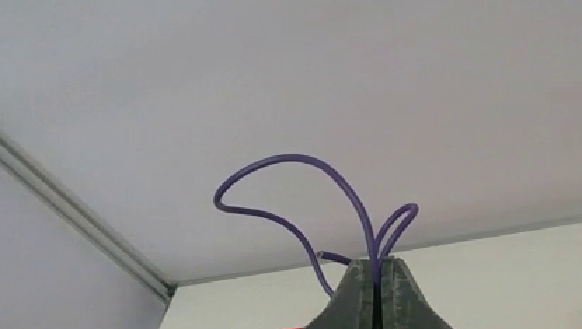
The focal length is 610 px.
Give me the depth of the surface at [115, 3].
0.709 metres

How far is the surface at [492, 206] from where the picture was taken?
0.771 metres

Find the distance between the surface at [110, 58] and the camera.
0.769 metres

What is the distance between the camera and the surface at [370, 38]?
0.649 metres

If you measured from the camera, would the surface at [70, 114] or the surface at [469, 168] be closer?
the surface at [469, 168]

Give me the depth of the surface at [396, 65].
0.664 metres

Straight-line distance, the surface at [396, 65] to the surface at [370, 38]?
0.042 metres

